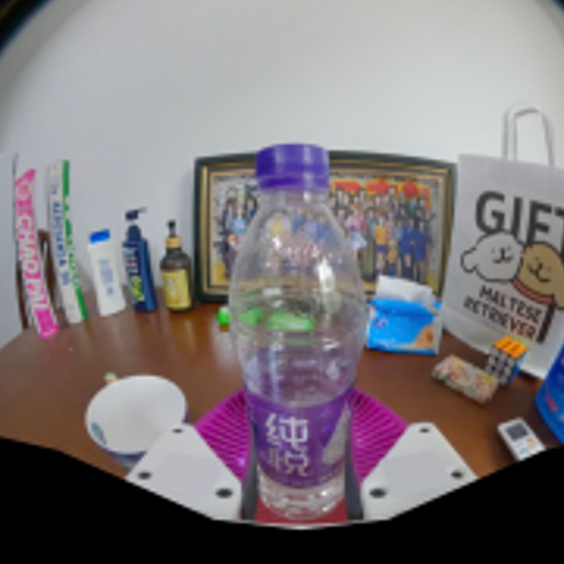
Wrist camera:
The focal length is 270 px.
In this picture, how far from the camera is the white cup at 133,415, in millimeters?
211 millimeters
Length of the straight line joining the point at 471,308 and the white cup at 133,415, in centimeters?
53.9 centimeters
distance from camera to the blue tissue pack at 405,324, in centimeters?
43.2 centimeters
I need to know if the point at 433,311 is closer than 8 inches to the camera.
no
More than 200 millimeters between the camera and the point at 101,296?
yes
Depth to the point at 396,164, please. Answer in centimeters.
51.8 centimeters
